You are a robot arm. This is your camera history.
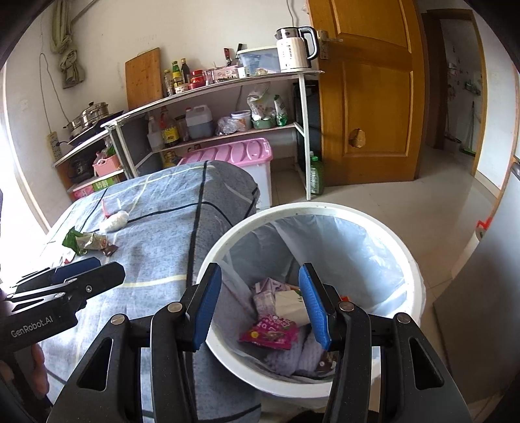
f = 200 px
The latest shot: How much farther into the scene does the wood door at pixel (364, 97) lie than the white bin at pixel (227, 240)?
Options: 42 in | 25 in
25 in
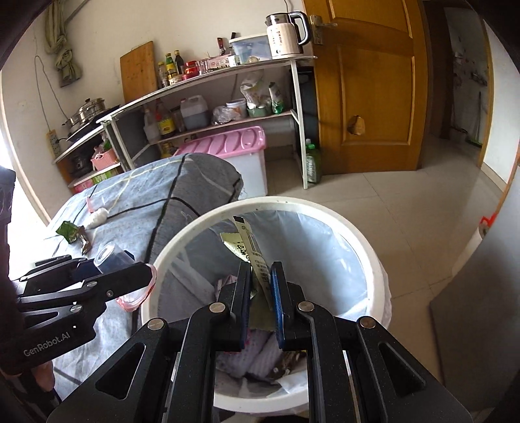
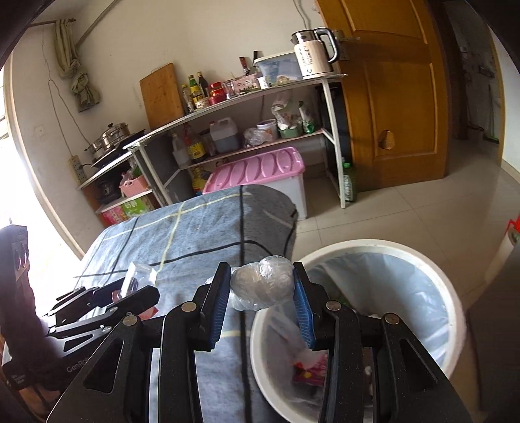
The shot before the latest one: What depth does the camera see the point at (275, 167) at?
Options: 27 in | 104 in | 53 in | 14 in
53 in
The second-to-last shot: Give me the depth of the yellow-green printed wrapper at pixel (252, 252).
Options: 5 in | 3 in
5 in
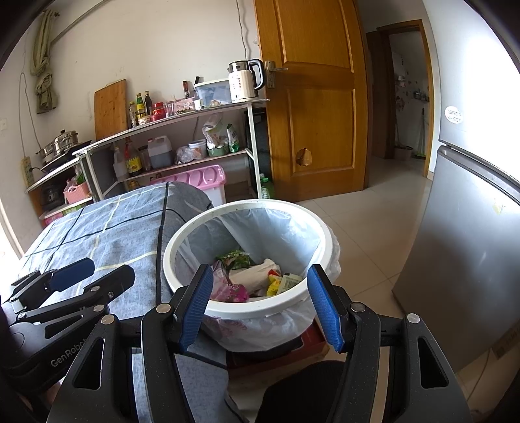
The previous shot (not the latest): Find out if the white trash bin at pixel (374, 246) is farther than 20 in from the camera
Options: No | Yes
No
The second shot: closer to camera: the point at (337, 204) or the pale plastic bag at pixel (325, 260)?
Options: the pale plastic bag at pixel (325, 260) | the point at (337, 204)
the pale plastic bag at pixel (325, 260)
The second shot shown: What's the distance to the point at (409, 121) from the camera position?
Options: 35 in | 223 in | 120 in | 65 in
35 in
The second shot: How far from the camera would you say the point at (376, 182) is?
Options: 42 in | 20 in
42 in
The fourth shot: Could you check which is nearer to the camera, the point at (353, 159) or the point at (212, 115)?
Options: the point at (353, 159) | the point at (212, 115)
the point at (212, 115)
